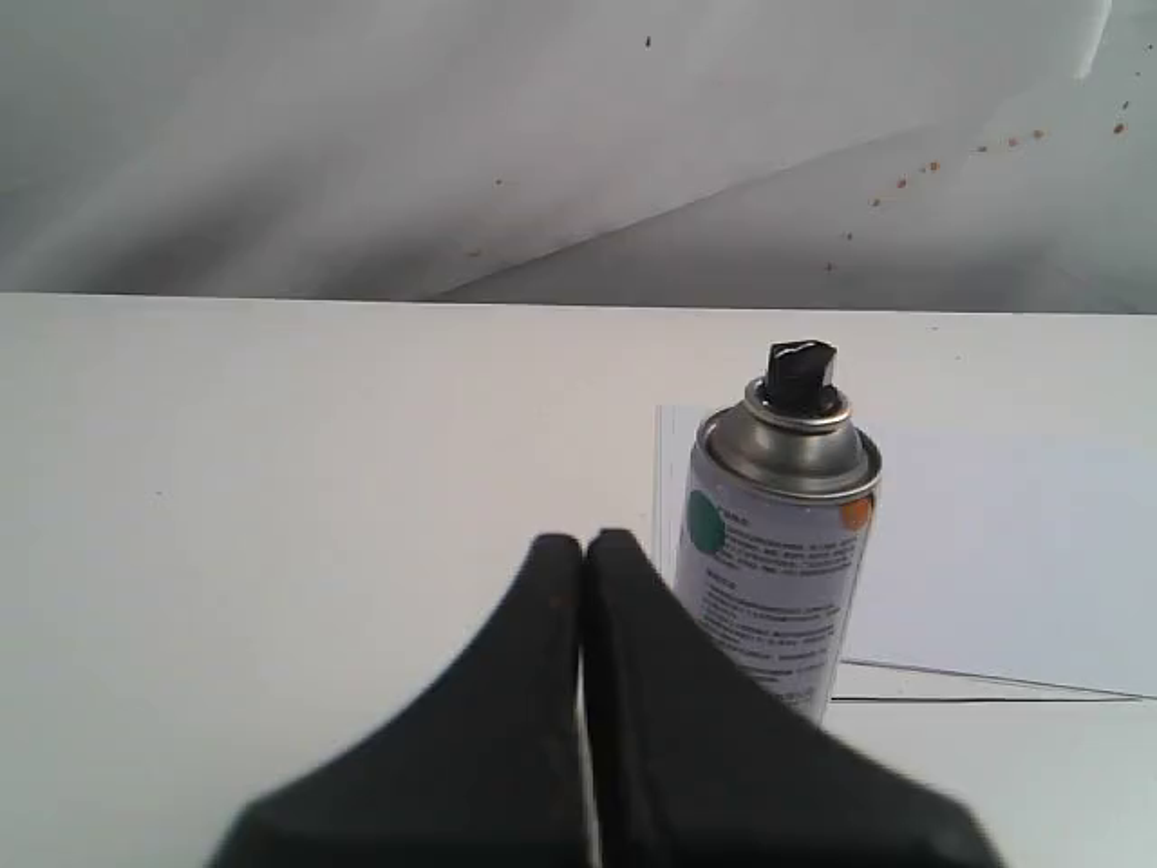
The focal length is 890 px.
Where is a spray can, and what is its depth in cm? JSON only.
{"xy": [781, 545], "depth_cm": 26.9}
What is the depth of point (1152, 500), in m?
0.507
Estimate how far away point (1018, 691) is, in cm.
37.6
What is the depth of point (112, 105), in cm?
70.5
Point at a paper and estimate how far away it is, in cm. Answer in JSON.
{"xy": [1013, 545], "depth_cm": 46.5}
